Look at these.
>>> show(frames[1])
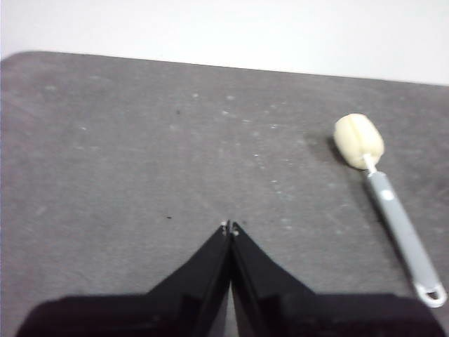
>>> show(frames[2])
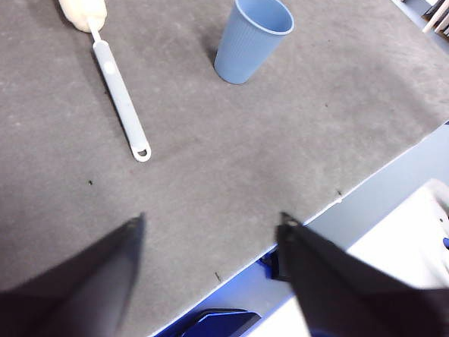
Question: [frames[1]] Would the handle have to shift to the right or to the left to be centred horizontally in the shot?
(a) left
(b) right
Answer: (a)

